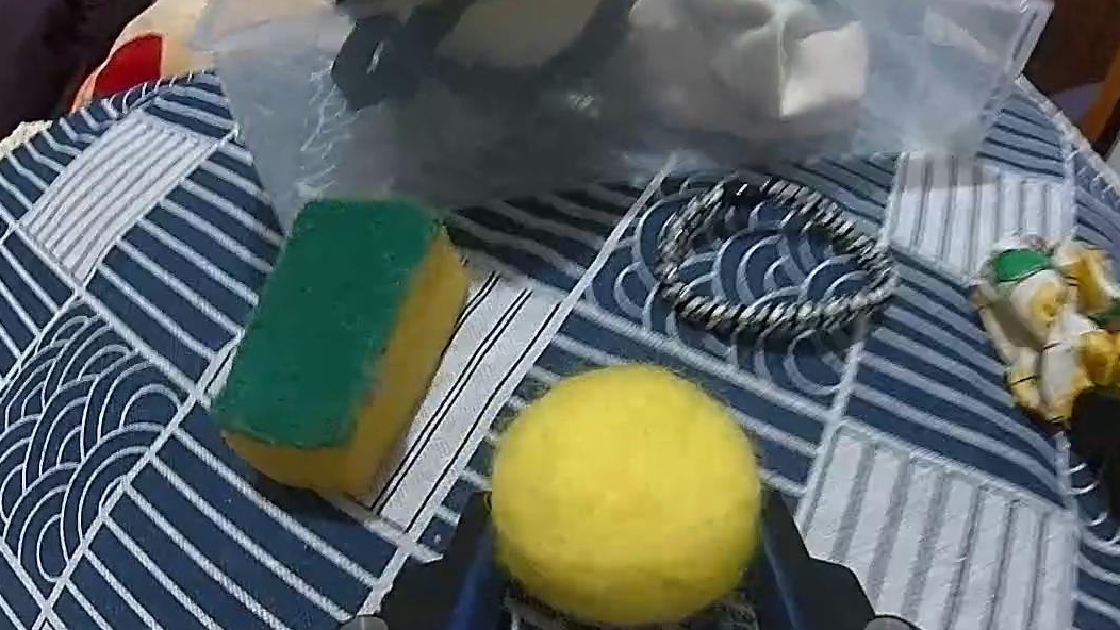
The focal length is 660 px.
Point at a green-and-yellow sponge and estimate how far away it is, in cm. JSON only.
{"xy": [359, 308], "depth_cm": 12.6}
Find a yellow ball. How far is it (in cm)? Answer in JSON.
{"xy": [625, 485], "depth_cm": 10.1}
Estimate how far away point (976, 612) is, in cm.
12.5
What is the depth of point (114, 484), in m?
0.123
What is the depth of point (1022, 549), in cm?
13.4
